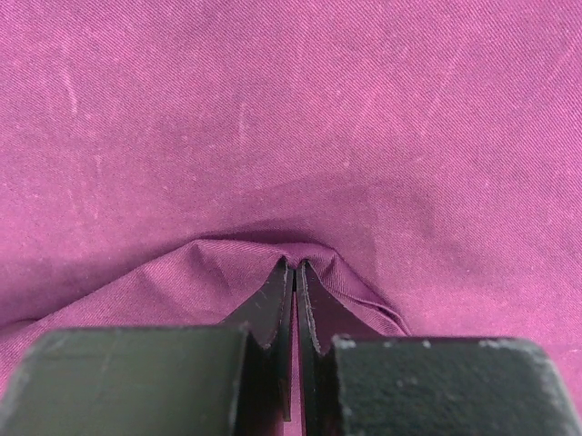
How far is the pack at (291, 109) from where the picture was taken? Round it.
Answer: 12 centimetres
Is point (496, 333) at a shallower depth than point (267, 246)? Answer yes or no.
Answer: no
Any idea how far the pack at (291, 109) is from point (403, 252)? Round it.
Answer: 7 centimetres
